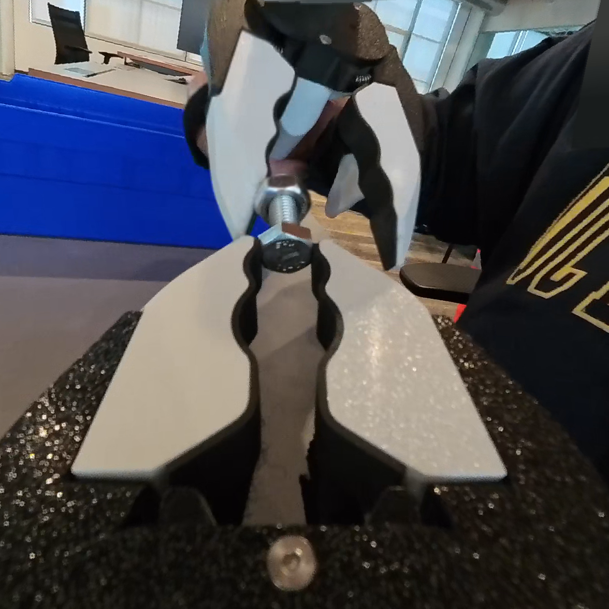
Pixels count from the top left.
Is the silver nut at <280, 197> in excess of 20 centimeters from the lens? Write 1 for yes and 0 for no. 0
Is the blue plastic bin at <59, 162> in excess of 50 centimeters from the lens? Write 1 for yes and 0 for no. 0
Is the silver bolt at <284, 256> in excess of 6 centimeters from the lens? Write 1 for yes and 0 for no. 1
